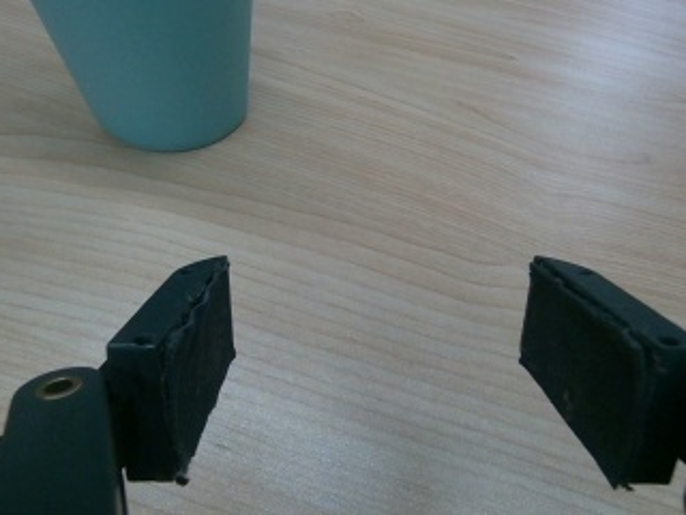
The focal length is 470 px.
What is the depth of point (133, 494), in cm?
12.4
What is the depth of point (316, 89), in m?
0.234
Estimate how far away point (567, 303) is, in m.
0.084
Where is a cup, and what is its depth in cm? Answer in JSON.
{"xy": [153, 52], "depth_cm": 16.0}
